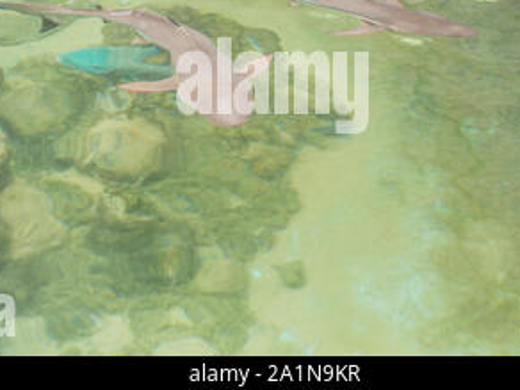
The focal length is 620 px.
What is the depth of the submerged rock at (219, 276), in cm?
231.2
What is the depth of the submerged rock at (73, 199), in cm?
270.1
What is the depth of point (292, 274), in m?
2.322
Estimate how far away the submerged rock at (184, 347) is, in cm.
205.3
